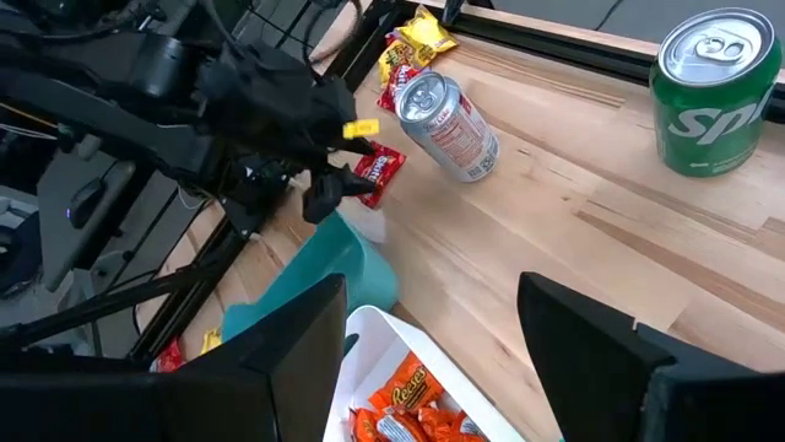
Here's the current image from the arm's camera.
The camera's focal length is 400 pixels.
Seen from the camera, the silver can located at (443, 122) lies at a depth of 35.6 centimetres.
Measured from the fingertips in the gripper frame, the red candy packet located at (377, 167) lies 4.3 centimetres left, 6.4 centimetres down and 42.9 centimetres forward.
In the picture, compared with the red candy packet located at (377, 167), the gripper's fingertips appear lower.
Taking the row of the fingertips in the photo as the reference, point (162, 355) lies below it.
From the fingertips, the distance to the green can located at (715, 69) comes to 23.9 centimetres.
